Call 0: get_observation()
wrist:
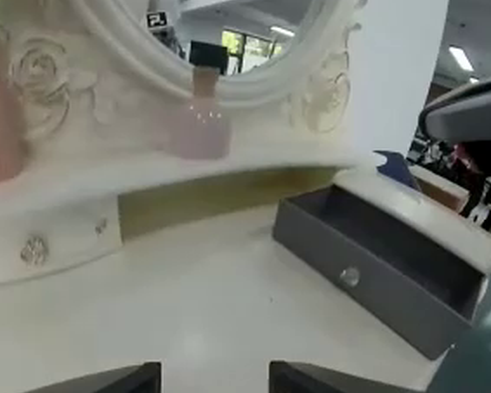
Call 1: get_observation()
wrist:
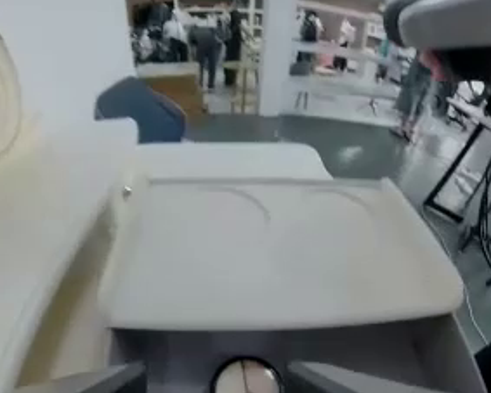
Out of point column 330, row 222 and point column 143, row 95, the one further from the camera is point column 143, row 95.
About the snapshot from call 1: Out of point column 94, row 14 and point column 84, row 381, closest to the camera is point column 84, row 381.
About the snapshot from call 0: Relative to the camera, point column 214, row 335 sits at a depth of 19.8 centimetres.
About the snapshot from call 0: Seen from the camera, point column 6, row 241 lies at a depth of 17.3 centimetres.
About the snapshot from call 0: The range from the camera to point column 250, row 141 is 45.8 centimetres.
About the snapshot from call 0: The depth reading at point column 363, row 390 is 5.8 centimetres.
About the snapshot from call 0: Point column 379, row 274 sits 24.9 centimetres from the camera.
